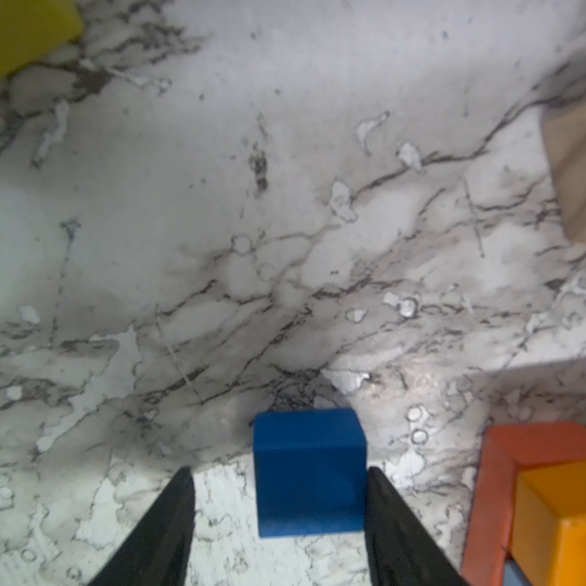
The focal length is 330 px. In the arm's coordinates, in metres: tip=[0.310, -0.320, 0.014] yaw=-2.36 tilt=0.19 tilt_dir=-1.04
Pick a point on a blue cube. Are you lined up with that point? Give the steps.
Blue cube: pixel (309, 471)
Going straight down, the gripper lands at: (273, 490)
Error right in the image ≈ 0.009 m
Error up in the image ≈ 0.012 m
Image right, in the arm's axes = (cos(yaw), sin(yaw)) = (cos(-2.36), sin(-2.36)) = (-0.710, -0.704)
Image up, in the arm's axes = (-sin(yaw), cos(yaw)) = (0.704, -0.710)
Move = error right × image right + error up × image up = 0.009 × (-0.710, -0.704) + 0.012 × (0.704, -0.710) = (0.002, -0.015) m
Target = tip + move = (0.310, -0.320) + (0.002, -0.015) = (0.312, -0.335) m
Distance to move = √(0.002² + (-0.015)²) = 0.015 m
Lined up (within 0.02 m)? 0.015 < 0.02, so yes
